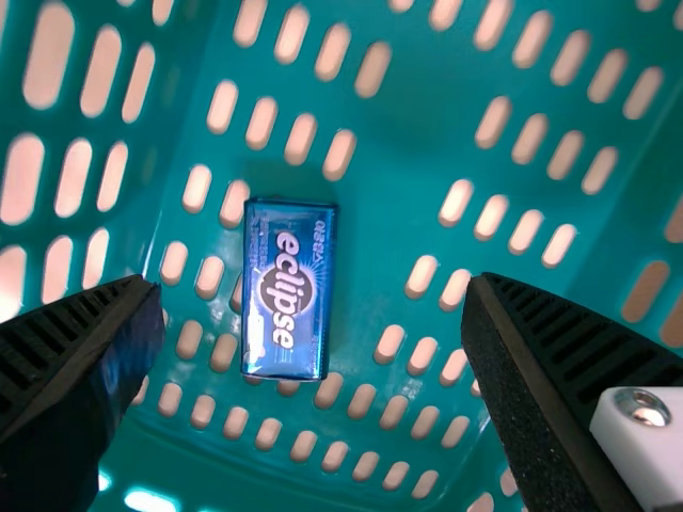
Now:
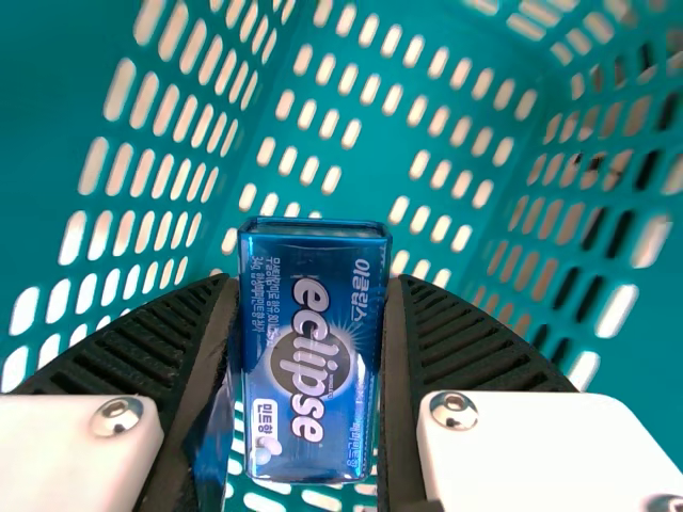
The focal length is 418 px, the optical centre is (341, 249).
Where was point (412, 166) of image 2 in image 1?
[480, 128]
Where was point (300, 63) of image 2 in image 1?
out of view
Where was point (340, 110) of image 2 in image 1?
[352, 27]
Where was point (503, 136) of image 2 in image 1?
[644, 66]
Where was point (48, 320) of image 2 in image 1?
out of view
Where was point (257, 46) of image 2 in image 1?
out of view
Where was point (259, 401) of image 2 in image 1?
moved
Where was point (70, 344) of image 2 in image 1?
out of view
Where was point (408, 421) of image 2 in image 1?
on the gripper
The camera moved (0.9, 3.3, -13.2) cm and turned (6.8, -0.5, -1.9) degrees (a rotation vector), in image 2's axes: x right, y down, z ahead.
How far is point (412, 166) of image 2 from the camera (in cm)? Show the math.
Match in image 1: (480, 128)
Lens distortion: small
With the camera's turn undone = (480, 128) rotated by (-6.8, 0.5, 1.9) degrees = (483, 185)
Parallax in x = 483 − 412 = 71 px
Pixels from centre = 483 − 341 = 142 px
Depth = (focal length × move right − pixels from centre × move ahead) / parallax = (418 × 0.9 − 142 × (-13.2)) / 71 = (376.2 − (-1874.4)) / 71 = 2250.6 / 71 = 31.7 cm
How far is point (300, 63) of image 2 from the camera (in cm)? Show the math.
Match in image 1: out of view, so can't triangulate
Depth ≈ 30.5 cm
